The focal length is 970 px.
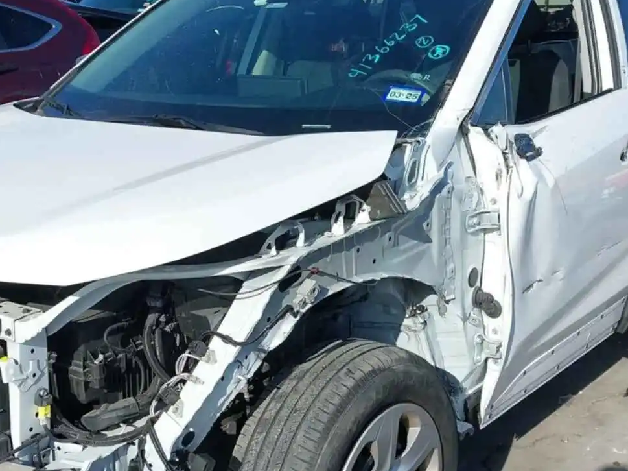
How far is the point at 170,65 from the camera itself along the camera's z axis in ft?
12.2

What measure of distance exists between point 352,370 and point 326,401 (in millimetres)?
139

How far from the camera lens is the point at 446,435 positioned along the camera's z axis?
2959 millimetres

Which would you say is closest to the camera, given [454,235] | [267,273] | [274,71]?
[267,273]

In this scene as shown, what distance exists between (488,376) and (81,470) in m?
1.45

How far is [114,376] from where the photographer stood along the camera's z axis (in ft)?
8.14

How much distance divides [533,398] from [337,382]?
2.32 m

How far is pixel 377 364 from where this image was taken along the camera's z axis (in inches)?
104

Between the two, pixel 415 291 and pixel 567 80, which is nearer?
pixel 415 291

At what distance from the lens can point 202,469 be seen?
2.35 metres

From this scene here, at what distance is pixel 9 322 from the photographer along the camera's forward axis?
7.59ft

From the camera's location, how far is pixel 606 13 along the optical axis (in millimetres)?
3916

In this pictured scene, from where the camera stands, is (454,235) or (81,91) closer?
(454,235)

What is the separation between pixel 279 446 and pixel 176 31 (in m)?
2.07

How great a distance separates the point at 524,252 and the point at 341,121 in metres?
0.71

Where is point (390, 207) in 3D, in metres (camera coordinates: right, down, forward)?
(0.20, -0.07, 2.59)

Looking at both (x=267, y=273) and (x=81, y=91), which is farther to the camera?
(x=81, y=91)

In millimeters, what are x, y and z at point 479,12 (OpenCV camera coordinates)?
(541, -731, 3309)

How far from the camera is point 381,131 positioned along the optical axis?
2.85 m

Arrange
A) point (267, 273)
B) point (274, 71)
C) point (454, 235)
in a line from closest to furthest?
point (267, 273)
point (454, 235)
point (274, 71)

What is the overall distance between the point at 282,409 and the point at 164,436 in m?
0.35

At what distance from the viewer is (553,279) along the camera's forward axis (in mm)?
3293

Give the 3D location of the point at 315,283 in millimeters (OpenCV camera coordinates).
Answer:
(4, 125, 2494)
